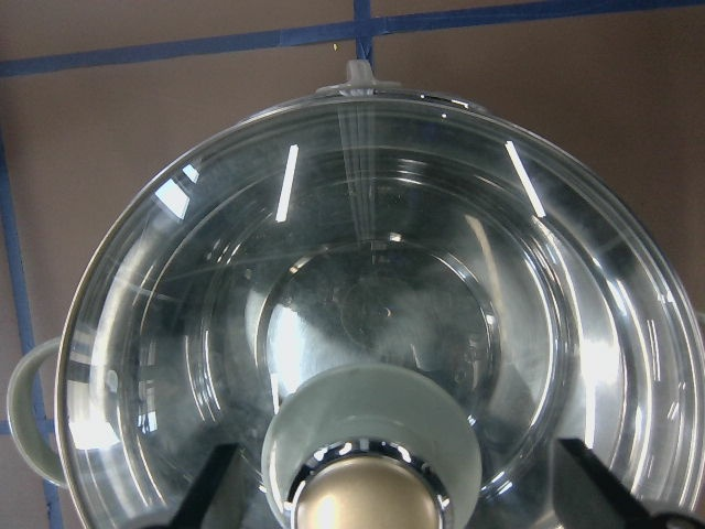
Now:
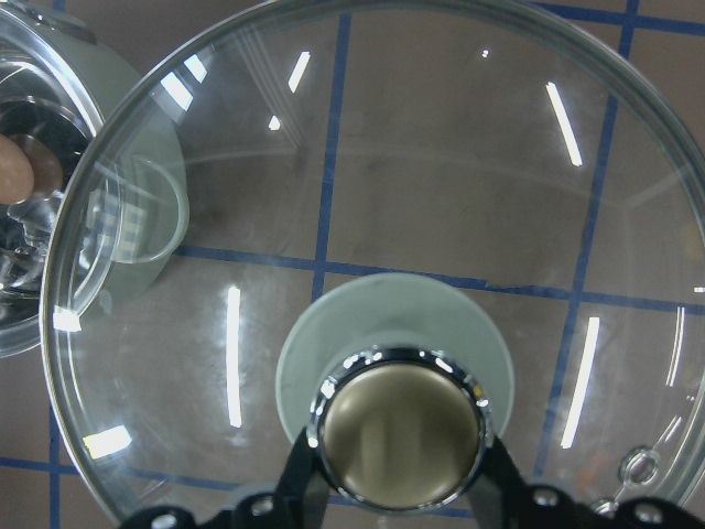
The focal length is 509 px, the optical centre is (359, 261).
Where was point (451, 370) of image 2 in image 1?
moved
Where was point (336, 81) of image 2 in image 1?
out of view
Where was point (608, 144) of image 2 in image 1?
out of view
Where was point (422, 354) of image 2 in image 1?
moved
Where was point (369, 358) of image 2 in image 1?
moved
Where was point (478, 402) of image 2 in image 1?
moved
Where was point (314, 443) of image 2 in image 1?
moved
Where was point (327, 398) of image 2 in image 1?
moved
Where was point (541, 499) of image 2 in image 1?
on the gripper
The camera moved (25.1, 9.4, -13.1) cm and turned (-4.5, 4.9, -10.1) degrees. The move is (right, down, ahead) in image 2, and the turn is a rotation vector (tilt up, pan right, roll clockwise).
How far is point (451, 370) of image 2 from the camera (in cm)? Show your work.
Match in image 1: it moved, so can't triangulate
Estimated depth ≈ 12.6 cm
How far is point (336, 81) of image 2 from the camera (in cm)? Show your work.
Match in image 1: out of view, so can't triangulate
Estimated depth ≈ 41.0 cm
